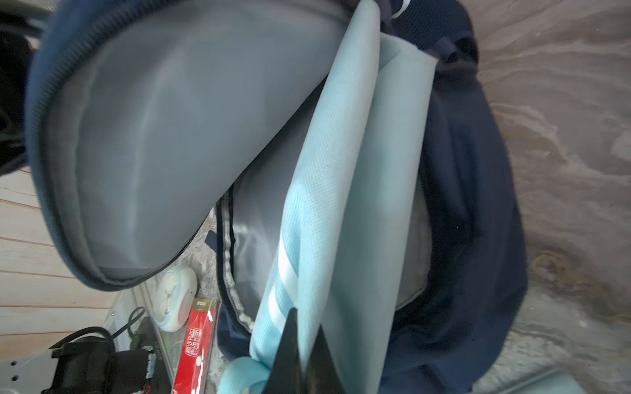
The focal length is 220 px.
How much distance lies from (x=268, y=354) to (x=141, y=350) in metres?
0.470

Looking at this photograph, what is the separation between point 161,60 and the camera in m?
0.086

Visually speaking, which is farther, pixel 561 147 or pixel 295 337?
pixel 561 147

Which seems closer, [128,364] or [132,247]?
[132,247]

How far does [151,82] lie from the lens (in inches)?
3.47

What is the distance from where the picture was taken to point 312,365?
64mm

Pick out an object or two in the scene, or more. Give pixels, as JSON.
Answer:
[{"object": "light-blue fabric pouch", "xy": [344, 204]}]

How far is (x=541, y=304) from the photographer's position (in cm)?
16.3

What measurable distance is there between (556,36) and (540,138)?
0.343ft

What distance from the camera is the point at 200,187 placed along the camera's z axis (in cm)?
14.0

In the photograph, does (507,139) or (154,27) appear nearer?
(154,27)

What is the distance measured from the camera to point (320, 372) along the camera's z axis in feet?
0.198

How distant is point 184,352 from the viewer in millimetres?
367

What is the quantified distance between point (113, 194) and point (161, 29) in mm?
74

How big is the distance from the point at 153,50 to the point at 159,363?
1.673ft

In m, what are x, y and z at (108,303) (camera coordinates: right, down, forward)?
(-0.544, 0.297, 0.626)

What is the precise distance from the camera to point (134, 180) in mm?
107

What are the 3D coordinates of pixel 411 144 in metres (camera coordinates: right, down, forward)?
(0.054, -0.022, 0.108)
